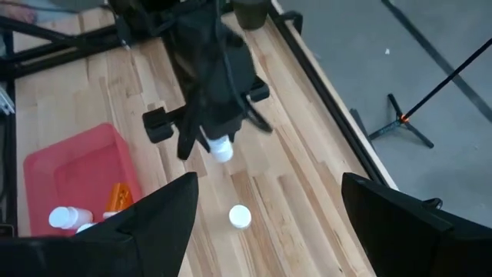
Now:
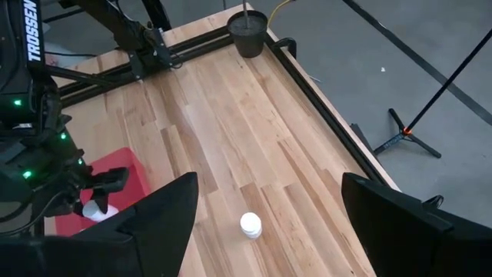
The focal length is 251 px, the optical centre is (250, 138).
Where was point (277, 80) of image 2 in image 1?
[278, 58]
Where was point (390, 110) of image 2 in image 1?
[389, 95]
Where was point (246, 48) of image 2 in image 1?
[247, 19]
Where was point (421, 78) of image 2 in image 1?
[425, 64]
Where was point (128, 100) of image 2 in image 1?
[113, 68]
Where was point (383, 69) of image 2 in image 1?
[387, 51]
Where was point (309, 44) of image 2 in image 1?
[313, 17]
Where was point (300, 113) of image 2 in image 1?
[301, 98]
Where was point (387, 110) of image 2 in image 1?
[386, 95]
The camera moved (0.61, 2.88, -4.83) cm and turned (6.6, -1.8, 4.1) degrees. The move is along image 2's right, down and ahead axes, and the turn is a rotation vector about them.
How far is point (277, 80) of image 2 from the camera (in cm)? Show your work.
Match in image 1: (278, 58)
Lens distortion: small
Corrected for the turn = (278, 58) rotated by (-6.6, 1.8, -4.1) degrees = (280, 87)
Shift in y = 87 - 80 = 7 px, too small to triangulate
Estimated depth ~ 73.8 cm
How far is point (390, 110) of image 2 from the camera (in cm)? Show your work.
Match in image 1: (389, 95)
Lens distortion: small
Corrected for the turn = (389, 95) rotated by (-6.6, 1.8, -4.1) degrees = (395, 114)
Shift in x = 395 - 390 = 5 px, too small to triangulate
Estimated depth ~ 161.9 cm
